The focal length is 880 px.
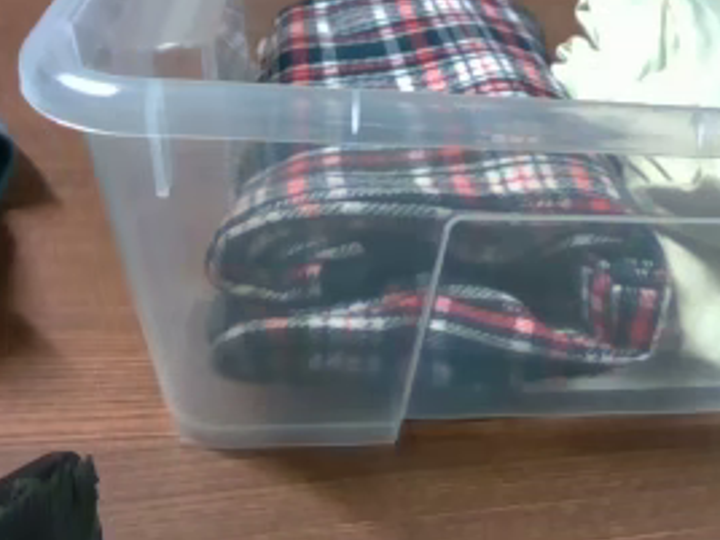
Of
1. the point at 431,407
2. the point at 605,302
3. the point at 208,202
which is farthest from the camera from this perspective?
the point at 431,407

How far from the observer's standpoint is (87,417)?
0.299 m

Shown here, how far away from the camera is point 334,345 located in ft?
0.837

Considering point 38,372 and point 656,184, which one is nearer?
point 656,184

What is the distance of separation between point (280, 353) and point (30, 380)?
9.9cm

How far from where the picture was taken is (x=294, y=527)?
10.57 inches

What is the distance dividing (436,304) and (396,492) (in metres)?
0.068

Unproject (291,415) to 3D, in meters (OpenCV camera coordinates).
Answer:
(-0.019, 0.044, 0.280)

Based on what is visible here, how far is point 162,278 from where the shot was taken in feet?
0.787

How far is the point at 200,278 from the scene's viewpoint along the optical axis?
0.787 feet

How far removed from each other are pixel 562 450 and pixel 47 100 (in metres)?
0.187

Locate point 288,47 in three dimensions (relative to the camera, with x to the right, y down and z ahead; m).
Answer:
(-0.030, -0.097, 0.382)

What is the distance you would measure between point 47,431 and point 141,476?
36mm

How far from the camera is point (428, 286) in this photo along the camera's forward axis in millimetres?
236

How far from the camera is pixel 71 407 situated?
302 mm

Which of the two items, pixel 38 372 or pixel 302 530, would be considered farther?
pixel 38 372

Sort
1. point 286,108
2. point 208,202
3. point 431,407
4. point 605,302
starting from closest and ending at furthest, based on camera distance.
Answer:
1. point 286,108
2. point 208,202
3. point 605,302
4. point 431,407

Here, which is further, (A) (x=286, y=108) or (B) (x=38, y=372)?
(B) (x=38, y=372)

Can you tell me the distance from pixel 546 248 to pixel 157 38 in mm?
137

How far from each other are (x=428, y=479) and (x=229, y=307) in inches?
3.36

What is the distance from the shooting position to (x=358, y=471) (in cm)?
28.3

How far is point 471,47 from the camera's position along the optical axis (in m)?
0.354

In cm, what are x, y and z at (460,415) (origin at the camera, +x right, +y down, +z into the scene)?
(3.4, 4.7, 29.1)
